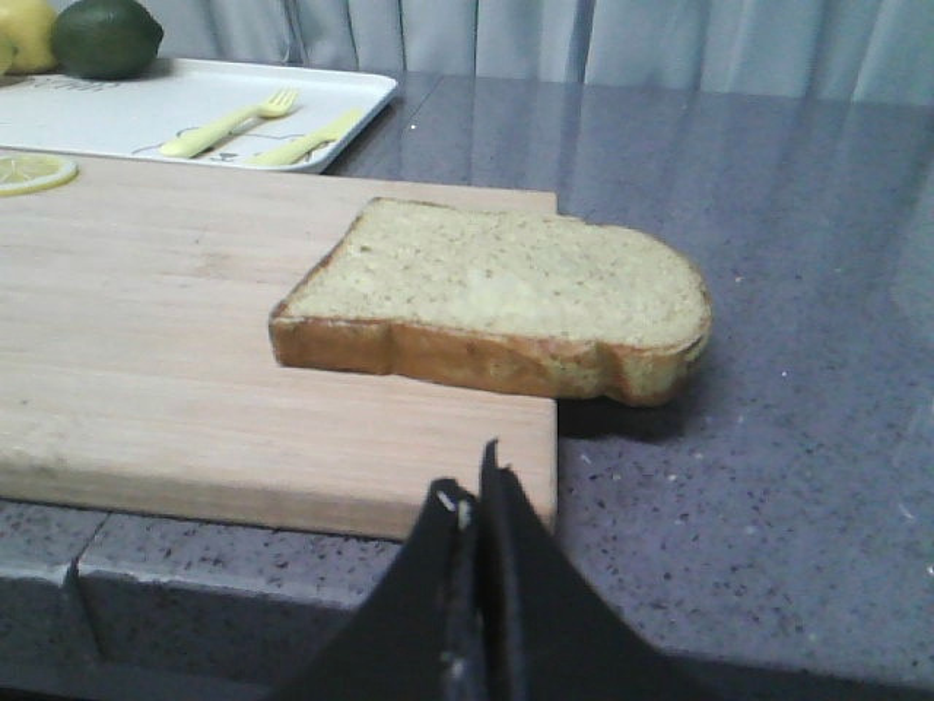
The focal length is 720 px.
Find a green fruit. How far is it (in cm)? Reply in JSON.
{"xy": [105, 40], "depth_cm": 58.9}
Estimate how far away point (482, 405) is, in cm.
22.4
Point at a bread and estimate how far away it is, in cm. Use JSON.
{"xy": [514, 303], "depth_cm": 24.4}
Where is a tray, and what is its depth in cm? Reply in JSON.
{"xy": [56, 113], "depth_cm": 52.7}
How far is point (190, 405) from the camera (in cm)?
22.0
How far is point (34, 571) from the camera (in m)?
0.18
